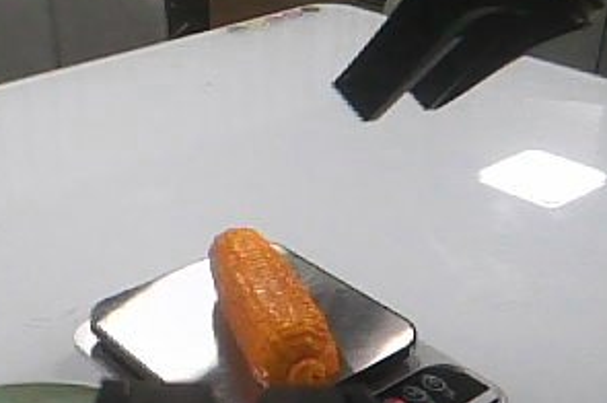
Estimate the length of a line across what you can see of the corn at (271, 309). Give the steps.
True size ≈ 4.3 cm
Edges: (230, 330), (307, 291)
Size in pixels = √((307 - 230)² + (330 - 291)²) = 86 px
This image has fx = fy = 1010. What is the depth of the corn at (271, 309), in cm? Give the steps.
Distance = focal length · true size / size in pixels = 1010 · 4.3 / 86 = 50.5 cm
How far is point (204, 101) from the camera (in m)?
0.94
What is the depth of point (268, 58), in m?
1.04
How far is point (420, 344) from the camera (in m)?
0.55
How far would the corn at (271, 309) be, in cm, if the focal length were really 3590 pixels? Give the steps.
Distance = focal length · true size / size in pixels = 3590 · 4.3 / 86 = 179.5 cm
